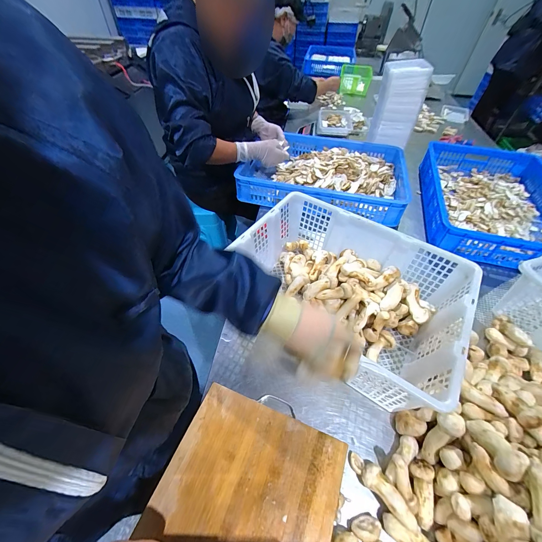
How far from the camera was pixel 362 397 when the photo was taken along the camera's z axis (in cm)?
52.9

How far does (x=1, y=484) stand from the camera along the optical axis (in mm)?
138

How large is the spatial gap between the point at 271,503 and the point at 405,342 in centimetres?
42.5

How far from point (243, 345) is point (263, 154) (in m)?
0.69

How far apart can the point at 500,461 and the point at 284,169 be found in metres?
1.03

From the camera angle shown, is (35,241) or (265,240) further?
(265,240)

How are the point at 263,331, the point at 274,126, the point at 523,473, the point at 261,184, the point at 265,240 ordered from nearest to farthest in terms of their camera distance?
1. the point at 523,473
2. the point at 263,331
3. the point at 265,240
4. the point at 261,184
5. the point at 274,126

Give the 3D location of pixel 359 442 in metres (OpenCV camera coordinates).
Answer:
(0.166, 0.322, 0.483)

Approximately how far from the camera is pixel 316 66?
194.6cm

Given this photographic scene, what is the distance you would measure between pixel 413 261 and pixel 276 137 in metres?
0.75

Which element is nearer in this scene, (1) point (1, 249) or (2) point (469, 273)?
(1) point (1, 249)

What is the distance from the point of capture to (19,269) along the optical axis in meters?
0.14

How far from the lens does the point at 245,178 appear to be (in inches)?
35.27

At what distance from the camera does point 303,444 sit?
0.46m

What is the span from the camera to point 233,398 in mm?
509

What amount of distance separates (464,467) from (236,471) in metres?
0.36

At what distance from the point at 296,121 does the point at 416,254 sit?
4.073 feet

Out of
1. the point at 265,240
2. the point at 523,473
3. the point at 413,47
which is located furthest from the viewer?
the point at 413,47

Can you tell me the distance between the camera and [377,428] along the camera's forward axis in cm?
49.7

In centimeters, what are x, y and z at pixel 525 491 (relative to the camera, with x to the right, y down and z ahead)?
(35.6, 30.8, 35.9)

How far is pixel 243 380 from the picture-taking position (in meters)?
0.55

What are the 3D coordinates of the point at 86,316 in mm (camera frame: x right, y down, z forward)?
(-120, 29, 167)
